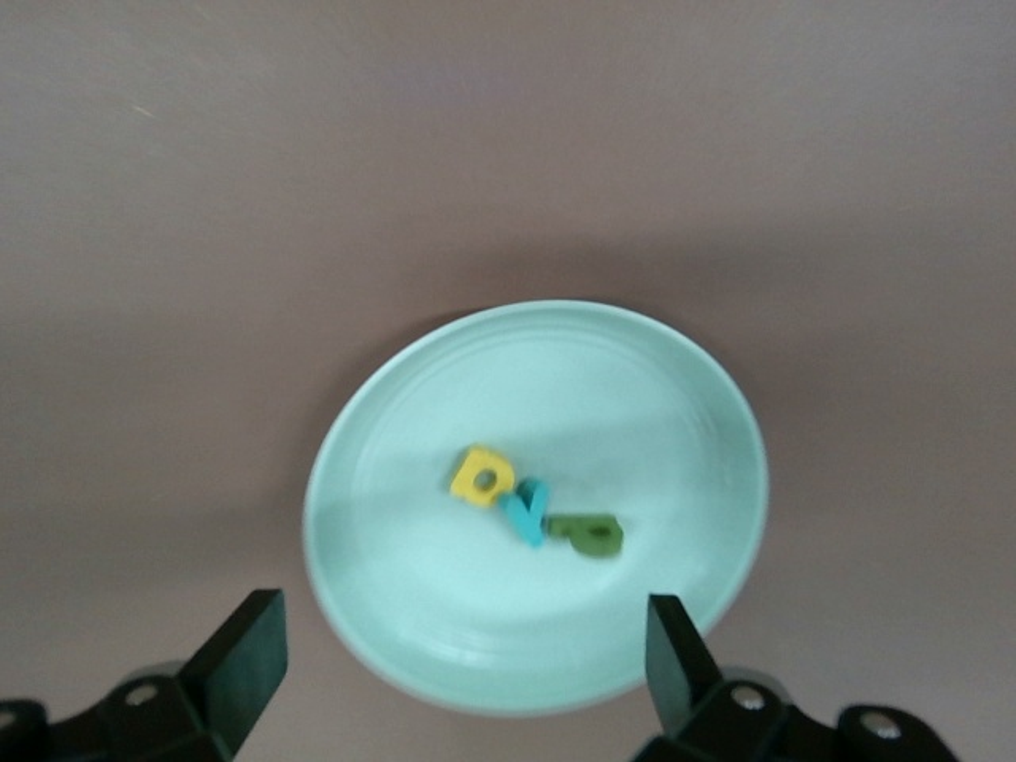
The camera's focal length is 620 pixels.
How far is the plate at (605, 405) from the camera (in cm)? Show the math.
Actual size ≈ 20.0 cm
Edges: (352, 650), (715, 362)
Apparent size = √((715 − 352)² + (650 − 362)²) = 463 px
Distance from the camera = focal length × actual size ÷ apparent size = 620 × 20.0 ÷ 463 = 26.8 cm
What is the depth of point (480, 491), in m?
0.271
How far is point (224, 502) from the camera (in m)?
0.270
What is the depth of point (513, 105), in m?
0.234
